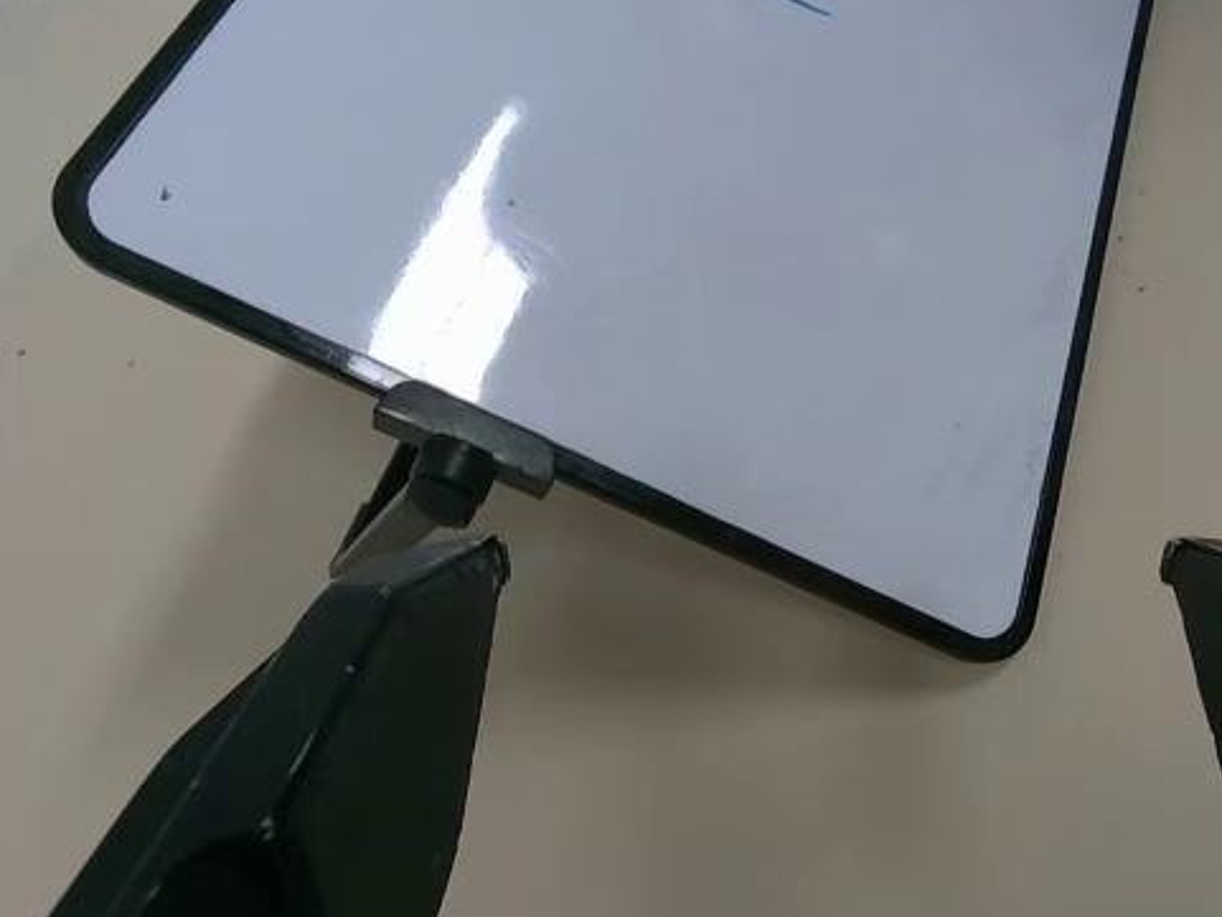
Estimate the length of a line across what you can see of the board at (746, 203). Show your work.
True size ~ 18.6 cm
Opposite edges: (132, 87), (1098, 270)
Size in the image = sqrt((1098 - 132)**2 + (270 - 87)**2) = 983 px
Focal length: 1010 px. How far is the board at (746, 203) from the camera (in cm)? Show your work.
Distance = focal length * true size / size in the image = 1010 * 18.6 / 983 = 19.1 cm
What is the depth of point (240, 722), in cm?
6.3
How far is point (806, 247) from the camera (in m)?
0.192
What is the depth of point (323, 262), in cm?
14.8
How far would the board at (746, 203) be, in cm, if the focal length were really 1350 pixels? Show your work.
Distance = focal length * true size / size in the image = 1350 * 18.6 / 983 = 25.5 cm
